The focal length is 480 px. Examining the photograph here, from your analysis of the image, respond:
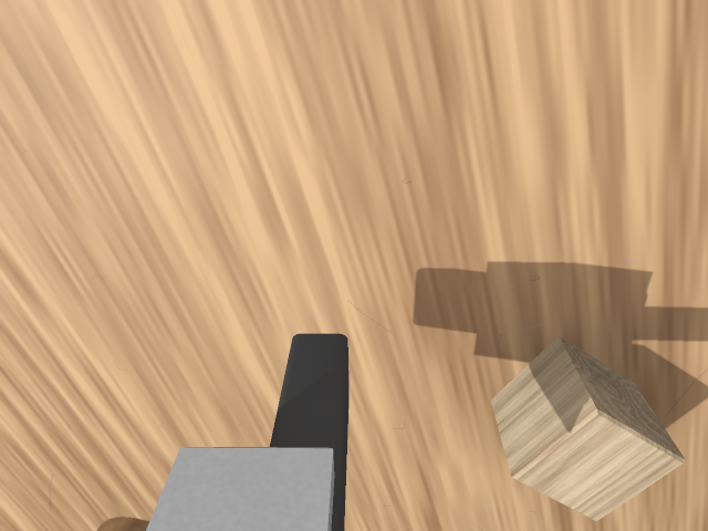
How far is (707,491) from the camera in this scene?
0.544 feet

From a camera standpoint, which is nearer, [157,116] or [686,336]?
[157,116]

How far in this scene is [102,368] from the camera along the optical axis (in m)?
0.155

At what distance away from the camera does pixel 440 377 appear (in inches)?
5.86

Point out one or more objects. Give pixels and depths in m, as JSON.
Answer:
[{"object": "cube", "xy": [581, 431], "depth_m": 0.116}]

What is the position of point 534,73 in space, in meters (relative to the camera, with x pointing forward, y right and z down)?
(0.106, 0.040, -0.043)

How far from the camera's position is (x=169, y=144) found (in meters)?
0.119

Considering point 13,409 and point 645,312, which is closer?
point 645,312

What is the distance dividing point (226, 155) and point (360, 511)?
0.460 feet

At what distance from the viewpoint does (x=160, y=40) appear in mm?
108

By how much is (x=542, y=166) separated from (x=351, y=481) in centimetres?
12.7

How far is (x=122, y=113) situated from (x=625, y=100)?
118mm

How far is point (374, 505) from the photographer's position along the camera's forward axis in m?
0.179

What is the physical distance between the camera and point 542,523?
17.9 cm

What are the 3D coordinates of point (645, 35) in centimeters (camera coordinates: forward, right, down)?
(10.2, 6.2, -4.9)

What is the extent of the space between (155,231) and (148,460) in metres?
0.094

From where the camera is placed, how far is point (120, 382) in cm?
15.8

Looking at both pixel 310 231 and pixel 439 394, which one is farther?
pixel 439 394
